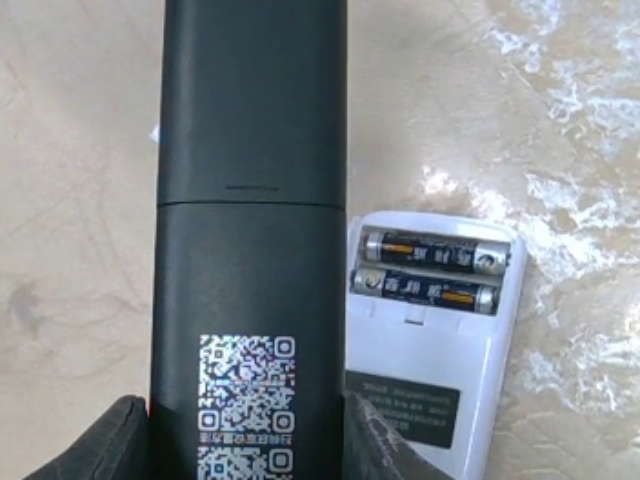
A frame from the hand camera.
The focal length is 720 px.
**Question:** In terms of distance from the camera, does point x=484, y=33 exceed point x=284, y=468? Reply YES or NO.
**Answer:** YES.

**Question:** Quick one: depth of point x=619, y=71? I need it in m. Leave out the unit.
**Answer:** 0.229

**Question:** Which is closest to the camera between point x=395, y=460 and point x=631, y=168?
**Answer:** point x=395, y=460

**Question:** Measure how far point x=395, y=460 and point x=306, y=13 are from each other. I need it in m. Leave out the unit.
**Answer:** 0.092

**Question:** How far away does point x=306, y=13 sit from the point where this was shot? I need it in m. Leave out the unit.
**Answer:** 0.151

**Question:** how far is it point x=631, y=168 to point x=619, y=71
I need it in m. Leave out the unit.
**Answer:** 0.031

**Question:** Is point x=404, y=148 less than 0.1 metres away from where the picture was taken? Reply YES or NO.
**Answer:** NO.

